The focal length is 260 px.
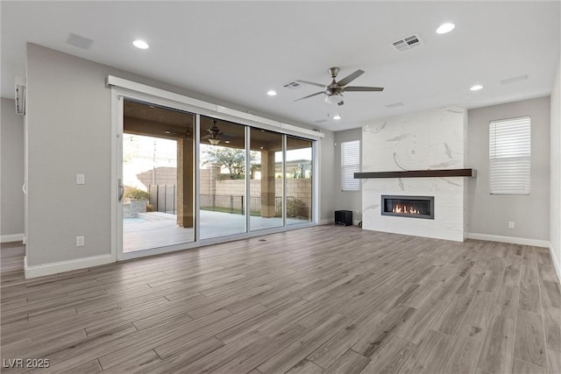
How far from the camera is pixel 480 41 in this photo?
3105 mm

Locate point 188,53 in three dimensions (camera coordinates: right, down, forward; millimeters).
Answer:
(-1238, -1801, 3463)

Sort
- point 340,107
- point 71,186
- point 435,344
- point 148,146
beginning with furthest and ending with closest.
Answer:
point 340,107
point 148,146
point 71,186
point 435,344

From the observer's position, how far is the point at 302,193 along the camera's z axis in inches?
295

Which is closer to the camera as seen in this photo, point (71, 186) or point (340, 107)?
point (71, 186)

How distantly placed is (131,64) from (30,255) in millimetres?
2874

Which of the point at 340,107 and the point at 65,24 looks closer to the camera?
the point at 65,24

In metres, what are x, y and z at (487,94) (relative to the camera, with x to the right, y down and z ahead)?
(3.93, -1.76, 4.86)

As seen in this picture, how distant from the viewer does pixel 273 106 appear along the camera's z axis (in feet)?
18.9

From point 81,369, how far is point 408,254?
4.39 meters

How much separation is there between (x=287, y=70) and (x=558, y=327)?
13.4 ft

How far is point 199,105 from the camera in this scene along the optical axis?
15.5 ft

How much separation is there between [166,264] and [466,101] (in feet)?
21.0

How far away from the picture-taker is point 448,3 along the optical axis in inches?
97.3

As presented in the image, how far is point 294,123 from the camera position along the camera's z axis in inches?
277

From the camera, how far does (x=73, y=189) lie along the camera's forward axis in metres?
3.51

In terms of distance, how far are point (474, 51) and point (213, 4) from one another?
3285mm

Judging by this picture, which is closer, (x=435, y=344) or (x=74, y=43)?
(x=435, y=344)

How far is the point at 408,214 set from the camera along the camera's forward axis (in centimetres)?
623

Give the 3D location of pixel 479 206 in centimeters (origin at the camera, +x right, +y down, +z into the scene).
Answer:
(440, 43, 566)

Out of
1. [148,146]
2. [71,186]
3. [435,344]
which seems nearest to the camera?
[435,344]

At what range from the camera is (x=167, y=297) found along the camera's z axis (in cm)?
265

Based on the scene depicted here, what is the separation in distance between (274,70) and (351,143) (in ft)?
15.1
